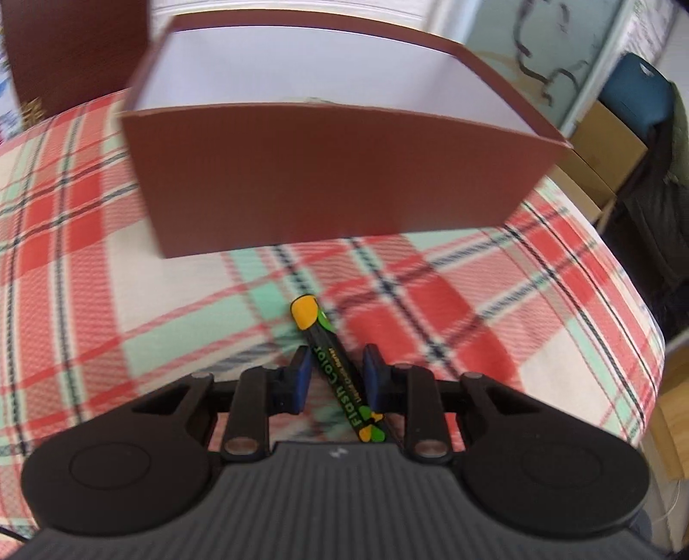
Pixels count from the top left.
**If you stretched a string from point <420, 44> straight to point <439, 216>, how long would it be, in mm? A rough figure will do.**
197 millimeters

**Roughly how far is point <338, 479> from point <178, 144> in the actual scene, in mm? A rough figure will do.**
129 millimeters

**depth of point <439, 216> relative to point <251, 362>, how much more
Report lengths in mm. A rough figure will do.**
65 millimeters

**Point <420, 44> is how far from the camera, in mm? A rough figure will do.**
255 millimeters

